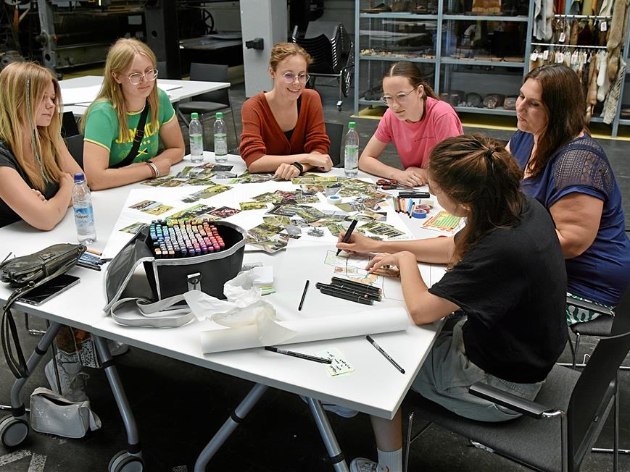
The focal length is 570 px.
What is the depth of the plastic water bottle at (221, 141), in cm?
316.8
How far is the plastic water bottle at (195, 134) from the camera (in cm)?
312.3
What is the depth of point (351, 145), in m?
2.918
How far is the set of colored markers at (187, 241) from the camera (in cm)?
174.8
